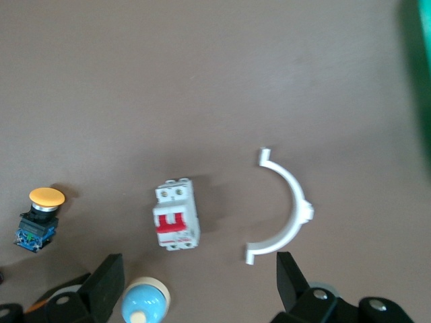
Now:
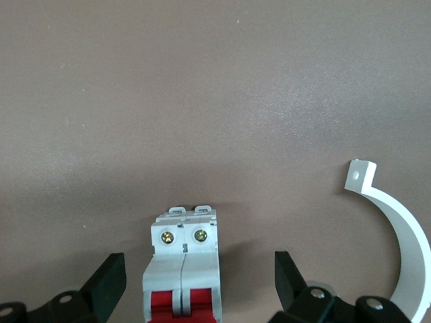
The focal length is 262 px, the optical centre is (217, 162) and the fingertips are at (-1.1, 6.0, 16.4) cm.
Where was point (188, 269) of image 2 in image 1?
[173, 205]
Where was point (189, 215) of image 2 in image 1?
[175, 183]
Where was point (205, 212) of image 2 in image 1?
[184, 181]
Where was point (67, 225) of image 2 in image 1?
[116, 192]
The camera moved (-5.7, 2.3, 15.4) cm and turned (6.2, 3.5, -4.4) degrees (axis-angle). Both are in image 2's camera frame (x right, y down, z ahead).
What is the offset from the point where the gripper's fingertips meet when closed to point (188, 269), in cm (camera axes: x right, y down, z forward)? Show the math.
Same point in image 1: (173, 205)
Lens distortion: small
With the camera's turn undone = (173, 205) rotated by (-6.2, -3.5, 4.4) degrees = (151, 231)
Shift in y = 231 - 269 = -38 px
Pixels from centre = 231 - 162 = 69 px
Depth = (focal length × move down - pixels from centre × move ahead) / shift = (262 × 2.3 - 69 × 15.4) / (-38) = (602.6 - 1062.6) / (-38) = -460 / (-38) = 12.1 cm
Right of the camera = (x - centre x) × depth / focal length = (188 - 217) × 12.1 / 262 = -1.3 cm
Down from the camera = (y - centre y) × depth / focal length = (269 - 162) × 12.1 / 262 = 4.9 cm
Offset = (right, down, depth) - fingertips = (-1.3, 4.9, 12.1) - (-1.1, 6.0, 16.4) = (-0.2, -1.1, -4.3) cm
Would closing now pinch that exact spot? maybe
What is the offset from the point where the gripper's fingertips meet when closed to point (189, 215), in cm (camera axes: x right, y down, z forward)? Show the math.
Same point in image 1: (175, 183)
Lens distortion: small
With the camera's turn undone = (175, 183) rotated by (-6.2, -3.5, 4.4) degrees = (155, 208)
Shift in x = 155 - 189 = -34 px
Pixels from centre = 155 - 217 = -62 px
Depth = (focal length × move right - pixels from centre × move ahead) / shift = (262 × (-5.7) - (-62) × 15.4) / (-34) = (-1493.4 - (-954.8)) / (-34) = -538.6 / (-34) = 15.8 cm
Right of the camera = (x - centre x) × depth / focal length = (189 - 217) × 15.8 / 262 = -1.7 cm
Down from the camera = (y - centre y) × depth / focal length = (215 - 162) × 15.8 / 262 = 3.2 cm
Offset = (right, down, depth) - fingertips = (-1.7, 3.2, 15.8) - (-1.1, 6.0, 16.4) = (-0.6, -2.8, -0.6) cm
Would closing now pinch that exact spot? no
